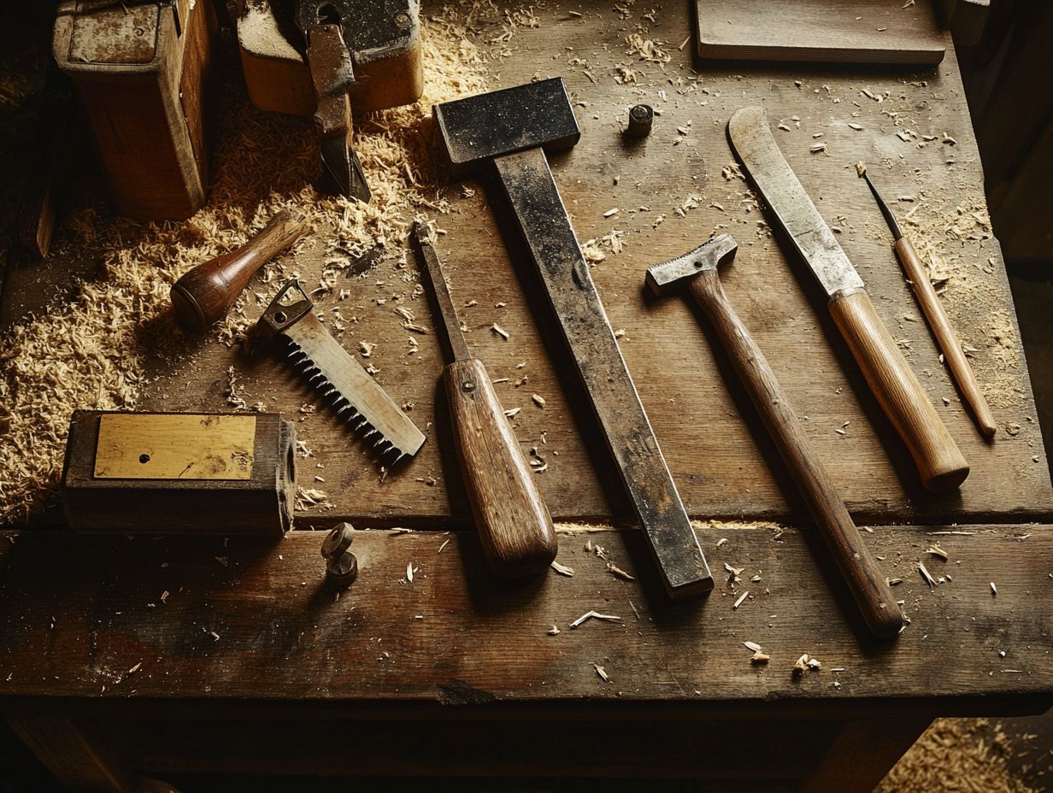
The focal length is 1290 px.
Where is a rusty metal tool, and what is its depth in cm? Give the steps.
Pixel: (573, 300)
Edges: (493, 94), (691, 590)
Size in pixels = √((691 − 493)² + (590 − 94)²) = 534 px
True size ≈ 41.4 cm
Distance from the camera = focal length × true size / size in pixels = 1290 × 41.4 / 534 = 100.0 cm
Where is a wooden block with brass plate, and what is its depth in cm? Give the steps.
Pixel: (180, 472)
Edges: (64, 472), (294, 474)
Size in pixels = √((294 − 64)² + (474 − 472)²) = 230 px
True size ≈ 15.6 cm
Distance from the camera = focal length × true size / size in pixels = 1290 × 15.6 / 230 = 87.5 cm
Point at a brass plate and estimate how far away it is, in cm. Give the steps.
Pixel: (173, 447)
Edges: (96, 447), (254, 447)
Size in pixels = 254 − 96 = 158 px
True size ≈ 10.7 cm
Distance from the camera = focal length × true size / size in pixels = 1290 × 10.7 / 158 = 87.4 cm
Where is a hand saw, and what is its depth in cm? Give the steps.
Pixel: (339, 375)
Edges: (272, 302), (408, 455)
Size in pixels = √((408 − 272)² + (455 − 302)²) = 205 px
True size ≈ 15.4 cm
Distance from the camera = focal length × true size / size in pixels = 1290 × 15.4 / 205 = 96.9 cm
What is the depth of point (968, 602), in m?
0.91
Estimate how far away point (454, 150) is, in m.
1.04
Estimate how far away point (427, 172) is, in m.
1.07
